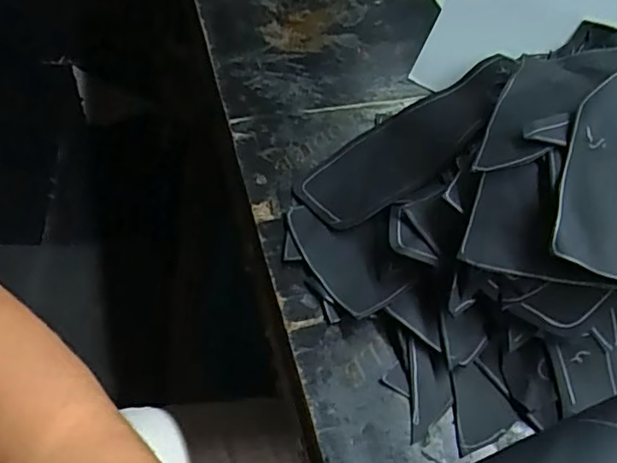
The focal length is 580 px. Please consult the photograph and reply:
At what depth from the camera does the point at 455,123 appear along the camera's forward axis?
1.306ft

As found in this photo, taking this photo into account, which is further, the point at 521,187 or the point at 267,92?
the point at 267,92

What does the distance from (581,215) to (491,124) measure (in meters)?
0.072

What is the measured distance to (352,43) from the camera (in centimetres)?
49.8

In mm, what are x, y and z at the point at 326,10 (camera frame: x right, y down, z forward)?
(17, -198, 520)

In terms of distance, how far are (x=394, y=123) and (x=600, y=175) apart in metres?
0.174

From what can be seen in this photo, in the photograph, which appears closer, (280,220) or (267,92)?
(280,220)

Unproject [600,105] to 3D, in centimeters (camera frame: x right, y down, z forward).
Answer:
(15.9, -6.8, 30.5)

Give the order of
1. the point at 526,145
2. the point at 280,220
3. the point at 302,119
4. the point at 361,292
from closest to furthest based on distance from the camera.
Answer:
the point at 526,145, the point at 361,292, the point at 280,220, the point at 302,119

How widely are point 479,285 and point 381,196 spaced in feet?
0.311

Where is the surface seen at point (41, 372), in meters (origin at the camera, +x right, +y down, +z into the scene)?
(-0.127, 0.068, 0.285)

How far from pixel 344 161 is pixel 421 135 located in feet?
0.190

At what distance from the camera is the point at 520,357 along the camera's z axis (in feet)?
1.070

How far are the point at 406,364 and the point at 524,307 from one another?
0.074 meters

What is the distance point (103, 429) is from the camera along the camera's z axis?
0.916 feet

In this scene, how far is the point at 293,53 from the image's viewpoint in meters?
0.494

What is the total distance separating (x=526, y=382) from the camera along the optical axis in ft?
1.043

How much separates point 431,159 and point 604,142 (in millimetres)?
113

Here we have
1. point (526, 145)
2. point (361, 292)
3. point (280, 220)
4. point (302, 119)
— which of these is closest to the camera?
point (526, 145)

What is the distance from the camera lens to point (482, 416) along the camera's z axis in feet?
1.028

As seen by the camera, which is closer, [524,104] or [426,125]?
[524,104]

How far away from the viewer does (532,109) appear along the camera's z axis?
0.318 meters

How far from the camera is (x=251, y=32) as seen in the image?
20.29 inches
